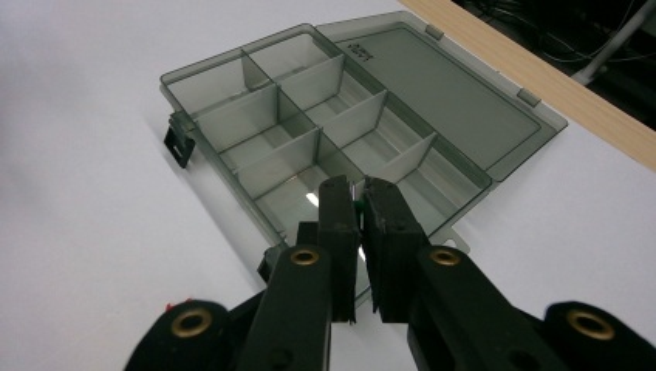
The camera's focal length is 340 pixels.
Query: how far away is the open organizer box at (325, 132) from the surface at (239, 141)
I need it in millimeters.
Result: 70 millimeters
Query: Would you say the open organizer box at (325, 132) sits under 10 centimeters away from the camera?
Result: no
